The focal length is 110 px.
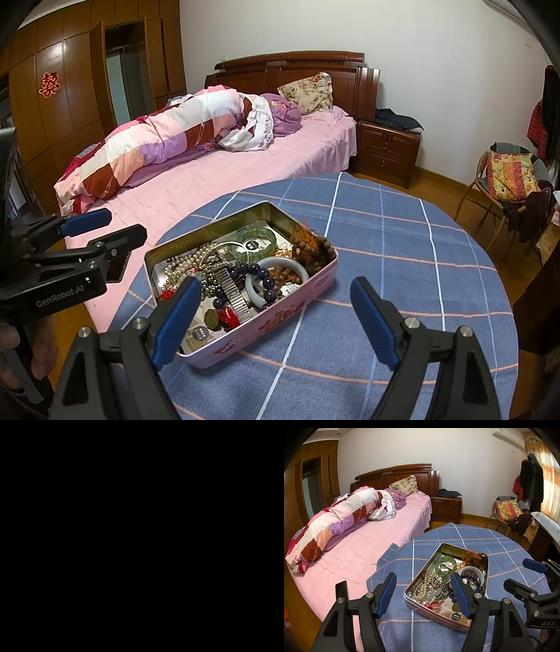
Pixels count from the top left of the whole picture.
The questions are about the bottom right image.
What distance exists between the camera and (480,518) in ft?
6.584

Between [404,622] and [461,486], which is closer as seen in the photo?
[404,622]

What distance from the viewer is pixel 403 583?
243mm

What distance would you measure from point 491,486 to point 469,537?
202.7 cm

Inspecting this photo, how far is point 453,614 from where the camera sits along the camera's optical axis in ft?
0.592

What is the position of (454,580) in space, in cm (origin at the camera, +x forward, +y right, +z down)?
(10.1, 3.2, 3.5)

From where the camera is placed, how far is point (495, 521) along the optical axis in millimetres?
1778

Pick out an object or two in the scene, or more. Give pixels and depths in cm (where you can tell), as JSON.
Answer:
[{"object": "pearl necklace", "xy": [423, 588]}, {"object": "blue checked cloth", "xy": [499, 548], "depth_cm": 34.6}, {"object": "dark desk", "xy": [542, 538]}, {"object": "green bangle", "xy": [447, 561]}, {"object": "pink metal tin", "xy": [435, 615], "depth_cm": 15.0}, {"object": "white bangle", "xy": [473, 570]}]

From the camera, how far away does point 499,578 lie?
244 mm

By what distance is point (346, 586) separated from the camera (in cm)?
36.0

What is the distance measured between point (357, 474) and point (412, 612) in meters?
2.867

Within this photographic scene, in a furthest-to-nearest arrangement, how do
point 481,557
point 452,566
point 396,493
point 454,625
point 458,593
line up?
1. point 396,493
2. point 452,566
3. point 481,557
4. point 454,625
5. point 458,593

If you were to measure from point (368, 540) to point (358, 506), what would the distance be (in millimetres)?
348

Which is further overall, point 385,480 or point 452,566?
point 385,480

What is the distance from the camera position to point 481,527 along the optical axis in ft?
1.530

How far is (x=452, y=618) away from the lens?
0.567 feet

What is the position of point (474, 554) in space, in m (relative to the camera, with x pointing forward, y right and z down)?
(0.260, 0.138, 0.020)

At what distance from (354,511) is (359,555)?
42.1 centimetres
